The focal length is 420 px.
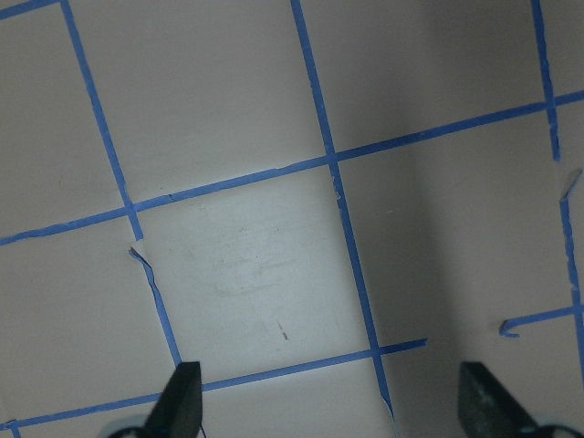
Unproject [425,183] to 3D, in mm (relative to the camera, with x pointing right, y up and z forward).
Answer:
(148, 41, 477)

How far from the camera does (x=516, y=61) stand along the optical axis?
0.45m

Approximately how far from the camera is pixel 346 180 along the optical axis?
1.573ft

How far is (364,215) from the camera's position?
486 millimetres

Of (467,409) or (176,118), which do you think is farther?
(176,118)

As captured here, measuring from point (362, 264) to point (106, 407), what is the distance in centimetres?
37.9

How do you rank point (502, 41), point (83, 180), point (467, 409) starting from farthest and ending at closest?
point (83, 180) → point (502, 41) → point (467, 409)

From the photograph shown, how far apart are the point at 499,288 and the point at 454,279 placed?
5.3 cm

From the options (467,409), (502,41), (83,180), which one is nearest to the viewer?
(467,409)

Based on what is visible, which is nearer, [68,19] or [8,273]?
[68,19]

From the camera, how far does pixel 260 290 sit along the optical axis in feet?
1.67

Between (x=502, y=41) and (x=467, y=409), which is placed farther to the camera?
(x=502, y=41)

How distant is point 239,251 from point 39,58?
1.014ft

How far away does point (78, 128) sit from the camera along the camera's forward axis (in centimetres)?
48.1

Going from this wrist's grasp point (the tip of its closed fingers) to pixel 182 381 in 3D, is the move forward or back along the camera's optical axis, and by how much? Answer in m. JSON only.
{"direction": "back", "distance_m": 0.030}

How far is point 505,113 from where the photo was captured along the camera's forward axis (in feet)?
1.50

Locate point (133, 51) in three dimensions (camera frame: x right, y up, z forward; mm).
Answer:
(-176, 185, 463)

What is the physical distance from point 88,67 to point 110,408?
0.42 m

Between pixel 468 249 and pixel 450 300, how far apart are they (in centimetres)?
6.5

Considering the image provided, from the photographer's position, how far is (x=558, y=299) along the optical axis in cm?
49.5

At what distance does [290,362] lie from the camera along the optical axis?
52.4cm

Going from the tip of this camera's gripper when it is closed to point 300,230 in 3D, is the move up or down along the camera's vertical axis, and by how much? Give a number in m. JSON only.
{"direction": "up", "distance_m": 0.046}

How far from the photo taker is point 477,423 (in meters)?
0.13

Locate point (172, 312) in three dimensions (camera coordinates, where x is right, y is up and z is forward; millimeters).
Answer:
(-149, -113, 518)

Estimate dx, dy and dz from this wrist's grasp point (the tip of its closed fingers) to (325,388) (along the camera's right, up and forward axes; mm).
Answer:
(26, -152, 368)

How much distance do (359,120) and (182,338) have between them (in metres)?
0.34

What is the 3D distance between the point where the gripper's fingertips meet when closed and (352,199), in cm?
33.8
